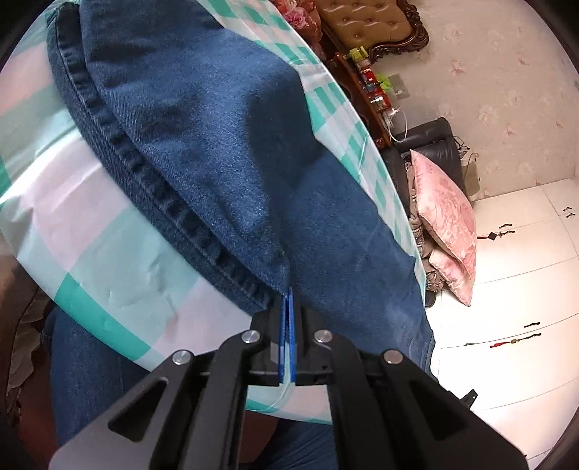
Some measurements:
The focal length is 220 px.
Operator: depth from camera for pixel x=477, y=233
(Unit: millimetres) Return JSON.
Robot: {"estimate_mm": 1236}
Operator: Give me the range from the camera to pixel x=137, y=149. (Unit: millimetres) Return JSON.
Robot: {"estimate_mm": 84}
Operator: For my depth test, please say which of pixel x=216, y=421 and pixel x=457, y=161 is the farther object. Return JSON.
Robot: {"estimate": "pixel x=457, y=161"}
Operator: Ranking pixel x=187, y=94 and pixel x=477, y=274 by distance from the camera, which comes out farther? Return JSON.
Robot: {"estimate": "pixel x=477, y=274"}
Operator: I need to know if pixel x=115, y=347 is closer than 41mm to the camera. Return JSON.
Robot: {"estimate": false}
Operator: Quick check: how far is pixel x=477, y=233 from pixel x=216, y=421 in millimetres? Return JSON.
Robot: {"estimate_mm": 1877}
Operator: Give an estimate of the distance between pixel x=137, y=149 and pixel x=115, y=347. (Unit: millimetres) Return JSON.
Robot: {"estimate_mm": 93}
